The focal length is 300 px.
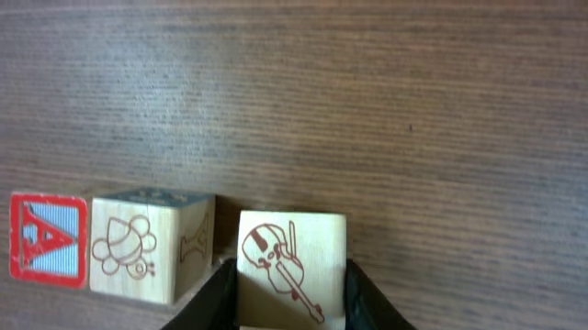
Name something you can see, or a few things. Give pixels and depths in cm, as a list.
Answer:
- red violin drawing (289, 261): 8.2 cm
- bee drawing (139, 247): 9.0 cm

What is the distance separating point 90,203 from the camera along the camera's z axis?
0.311 ft

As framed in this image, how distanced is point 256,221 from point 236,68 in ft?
0.204

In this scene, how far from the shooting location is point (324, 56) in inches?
4.27

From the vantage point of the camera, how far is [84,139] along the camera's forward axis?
0.127 meters

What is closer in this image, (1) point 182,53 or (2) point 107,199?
(2) point 107,199

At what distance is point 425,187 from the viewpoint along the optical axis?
0.105 metres

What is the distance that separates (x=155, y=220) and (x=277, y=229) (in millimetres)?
38

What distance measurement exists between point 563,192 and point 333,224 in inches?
3.16

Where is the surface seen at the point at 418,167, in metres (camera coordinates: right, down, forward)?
(0.045, 0.001, 0.105)

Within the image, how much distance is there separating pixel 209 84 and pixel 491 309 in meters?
0.132

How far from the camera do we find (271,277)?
82 mm

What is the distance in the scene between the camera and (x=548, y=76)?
0.097 metres

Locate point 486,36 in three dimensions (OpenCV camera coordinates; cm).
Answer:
(6.6, -4.3, 9.9)

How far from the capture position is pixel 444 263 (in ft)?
0.346

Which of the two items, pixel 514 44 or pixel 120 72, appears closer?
pixel 514 44

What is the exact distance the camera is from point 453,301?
10.6 centimetres
